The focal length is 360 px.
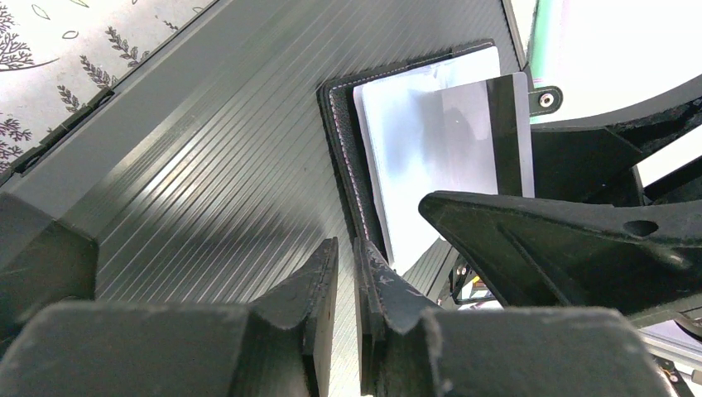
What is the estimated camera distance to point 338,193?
0.17 m

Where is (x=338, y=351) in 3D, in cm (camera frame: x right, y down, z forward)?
(-0.7, 7.4, 17.6)

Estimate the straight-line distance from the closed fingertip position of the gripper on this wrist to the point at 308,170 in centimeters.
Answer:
3.6

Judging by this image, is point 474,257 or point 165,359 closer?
point 165,359

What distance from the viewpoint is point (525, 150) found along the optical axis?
17.7 centimetres

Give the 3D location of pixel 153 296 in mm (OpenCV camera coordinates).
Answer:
(-65, 31, 115)

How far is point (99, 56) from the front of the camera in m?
0.17

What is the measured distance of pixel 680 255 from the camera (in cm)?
10.7

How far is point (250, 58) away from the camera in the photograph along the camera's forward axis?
0.13 metres

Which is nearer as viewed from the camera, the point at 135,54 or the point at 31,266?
the point at 31,266

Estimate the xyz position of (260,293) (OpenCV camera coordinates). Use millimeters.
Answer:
(-37, 36, 142)

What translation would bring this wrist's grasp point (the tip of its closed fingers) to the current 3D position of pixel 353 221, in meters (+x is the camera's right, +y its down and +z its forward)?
(0.003, -0.010, 0.022)

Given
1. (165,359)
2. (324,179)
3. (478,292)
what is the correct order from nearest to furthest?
(165,359), (324,179), (478,292)

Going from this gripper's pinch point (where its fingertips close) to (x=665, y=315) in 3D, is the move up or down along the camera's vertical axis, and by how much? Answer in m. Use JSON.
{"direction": "down", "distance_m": 0.018}

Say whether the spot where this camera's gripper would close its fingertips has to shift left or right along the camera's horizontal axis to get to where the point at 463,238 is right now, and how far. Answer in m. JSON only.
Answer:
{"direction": "right", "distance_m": 0.050}

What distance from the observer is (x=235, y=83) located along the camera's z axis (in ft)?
0.41

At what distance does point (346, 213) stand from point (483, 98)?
9.0 cm

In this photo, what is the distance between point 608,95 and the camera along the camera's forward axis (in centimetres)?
63.7

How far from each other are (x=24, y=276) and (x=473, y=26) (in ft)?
0.82

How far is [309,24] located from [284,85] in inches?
1.10

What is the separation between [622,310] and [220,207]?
14.6cm

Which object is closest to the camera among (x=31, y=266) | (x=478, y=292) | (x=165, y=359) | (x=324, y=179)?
(x=165, y=359)

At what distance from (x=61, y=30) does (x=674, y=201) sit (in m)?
0.28

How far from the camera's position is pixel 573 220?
0.402ft

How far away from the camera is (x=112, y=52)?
0.18m

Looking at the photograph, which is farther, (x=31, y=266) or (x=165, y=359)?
(x=31, y=266)

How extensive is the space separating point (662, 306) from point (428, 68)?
13.7cm
